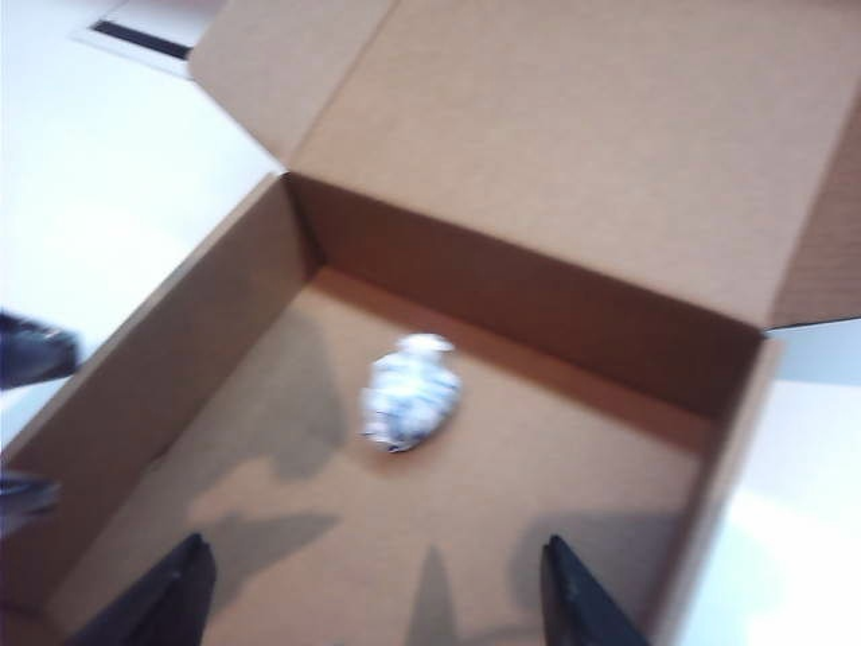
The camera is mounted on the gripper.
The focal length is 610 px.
Q1. Should the hand be moved left or right to match up with the paper box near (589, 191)?
A1. Right.

Q2. What's the remaining forward stroke to the paper box?
A2. 15.2 centimetres.

